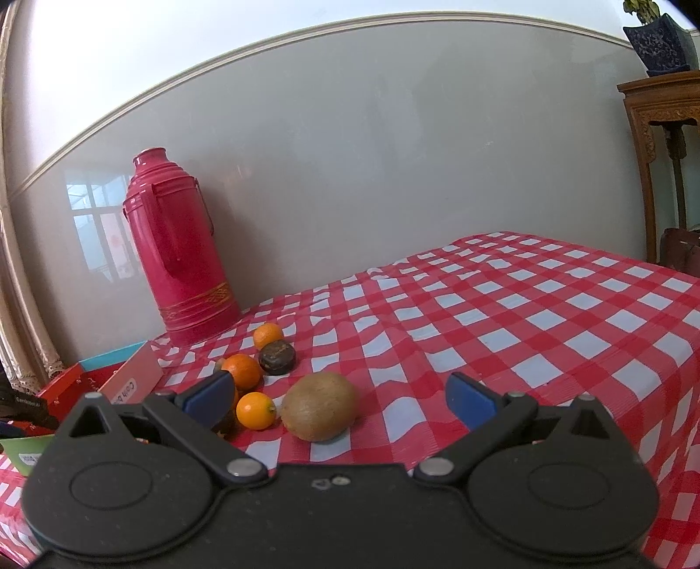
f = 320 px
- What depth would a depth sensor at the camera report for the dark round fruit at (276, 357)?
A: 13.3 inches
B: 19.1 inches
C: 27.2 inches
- A
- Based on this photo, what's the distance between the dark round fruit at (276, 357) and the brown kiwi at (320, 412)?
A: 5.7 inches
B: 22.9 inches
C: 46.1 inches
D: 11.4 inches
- A
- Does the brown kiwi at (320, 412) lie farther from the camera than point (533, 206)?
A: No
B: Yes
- A
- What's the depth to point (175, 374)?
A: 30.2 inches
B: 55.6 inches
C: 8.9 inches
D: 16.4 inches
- D
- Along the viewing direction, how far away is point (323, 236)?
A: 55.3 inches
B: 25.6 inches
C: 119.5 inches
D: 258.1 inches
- B
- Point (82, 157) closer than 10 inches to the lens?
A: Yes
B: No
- B
